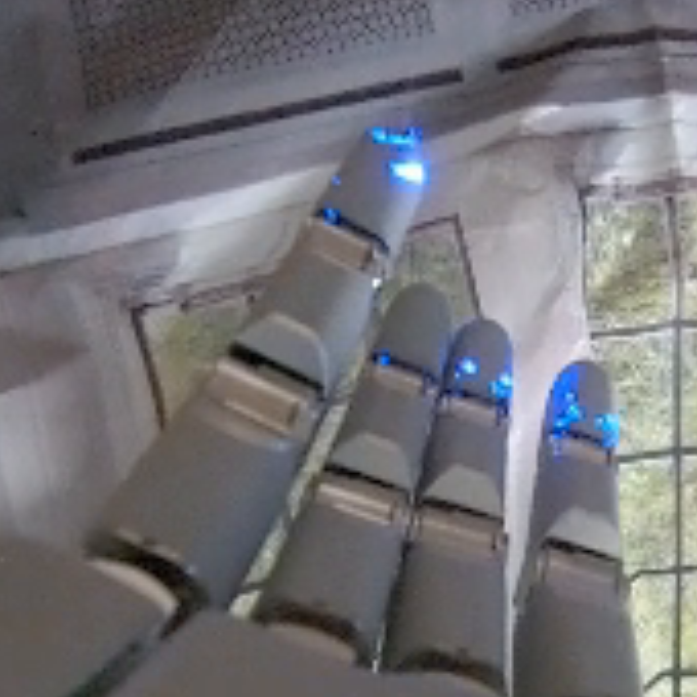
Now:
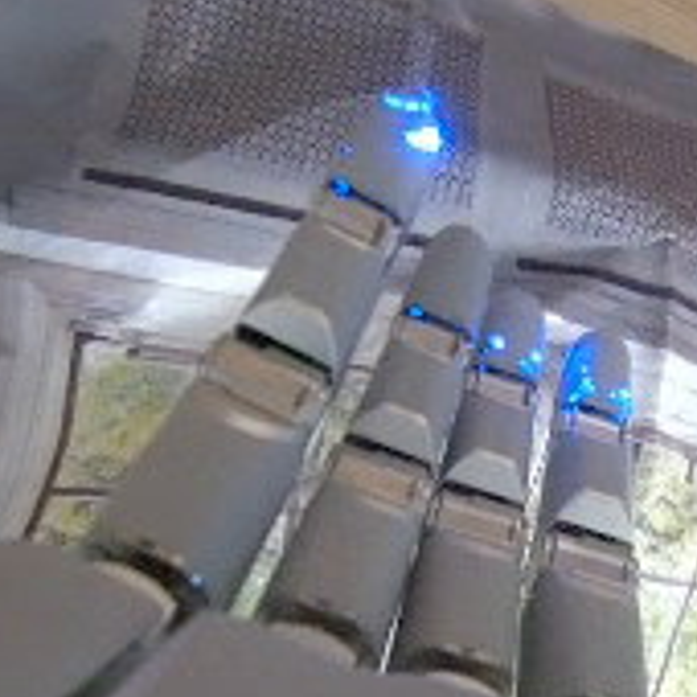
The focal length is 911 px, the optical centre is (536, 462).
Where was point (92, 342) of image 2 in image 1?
[147, 311]
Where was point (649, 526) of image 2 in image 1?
out of view
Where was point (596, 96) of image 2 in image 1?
out of view
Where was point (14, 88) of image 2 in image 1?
out of view
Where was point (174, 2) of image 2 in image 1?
out of view
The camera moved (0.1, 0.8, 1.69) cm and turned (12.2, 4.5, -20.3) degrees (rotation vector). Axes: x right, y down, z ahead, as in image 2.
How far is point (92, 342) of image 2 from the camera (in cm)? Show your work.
Same point in image 1: (147, 311)
Lens distortion: small, but non-square pixels can throw off triangulation
Estimated depth ≈ 42.3 cm
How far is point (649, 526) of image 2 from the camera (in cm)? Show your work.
Same point in image 1: out of view, so can't triangulate
Estimated depth ≈ 48.3 cm
